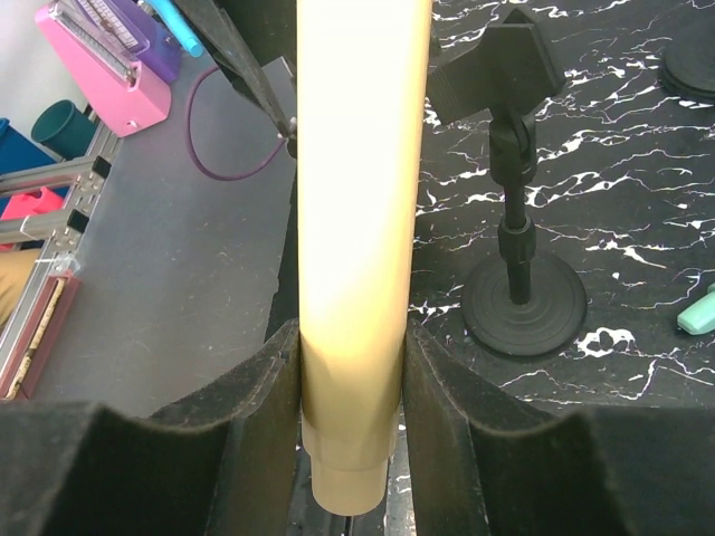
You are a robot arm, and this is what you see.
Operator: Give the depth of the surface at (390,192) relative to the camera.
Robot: Looks like 10.9 cm.
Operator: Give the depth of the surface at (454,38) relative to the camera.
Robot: Looks like 59.1 cm.
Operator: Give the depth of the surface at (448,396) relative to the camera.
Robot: Looks like 8.2 cm.
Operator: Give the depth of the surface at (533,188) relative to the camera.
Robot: Looks like 45.4 cm.
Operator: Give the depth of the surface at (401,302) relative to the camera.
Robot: Looks like 12.3 cm.
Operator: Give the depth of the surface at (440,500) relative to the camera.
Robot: Looks like 7.5 cm.
